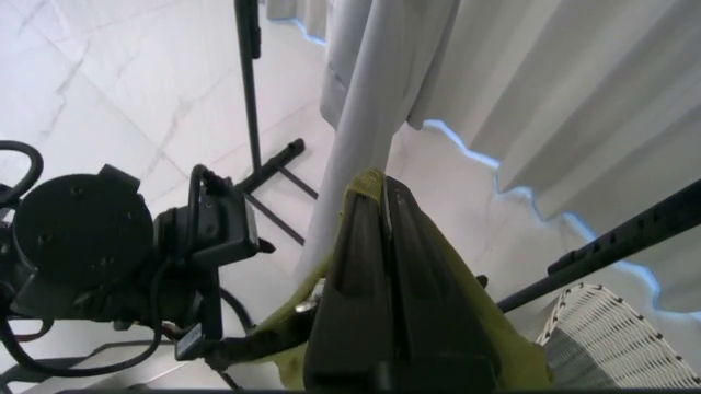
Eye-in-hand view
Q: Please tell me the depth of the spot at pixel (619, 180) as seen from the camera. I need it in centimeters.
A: 100.5 centimeters
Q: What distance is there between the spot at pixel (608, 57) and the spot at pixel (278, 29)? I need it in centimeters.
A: 122.4 centimeters
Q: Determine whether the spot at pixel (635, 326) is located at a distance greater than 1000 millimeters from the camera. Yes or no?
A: No
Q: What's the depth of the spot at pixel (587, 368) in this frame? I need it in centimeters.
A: 67.8 centimeters
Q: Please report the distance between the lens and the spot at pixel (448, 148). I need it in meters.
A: 1.326 meters
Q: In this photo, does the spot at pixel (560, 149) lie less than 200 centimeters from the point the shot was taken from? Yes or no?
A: Yes
